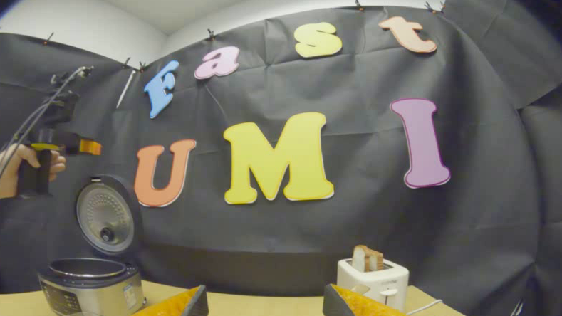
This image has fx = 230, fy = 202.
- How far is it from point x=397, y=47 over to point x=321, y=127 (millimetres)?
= 544
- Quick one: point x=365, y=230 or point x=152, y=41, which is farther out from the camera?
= point x=152, y=41
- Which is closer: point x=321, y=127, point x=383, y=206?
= point x=383, y=206
